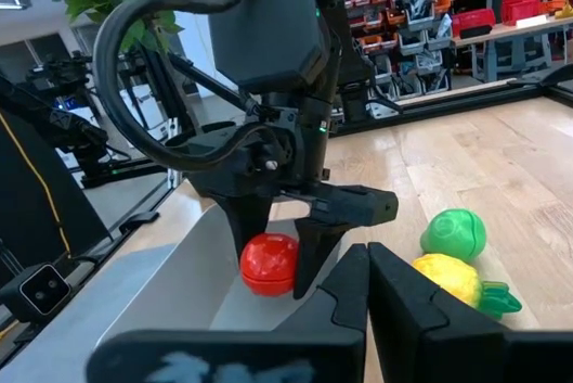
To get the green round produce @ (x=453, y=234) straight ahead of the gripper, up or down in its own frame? down
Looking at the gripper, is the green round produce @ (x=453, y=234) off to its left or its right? right
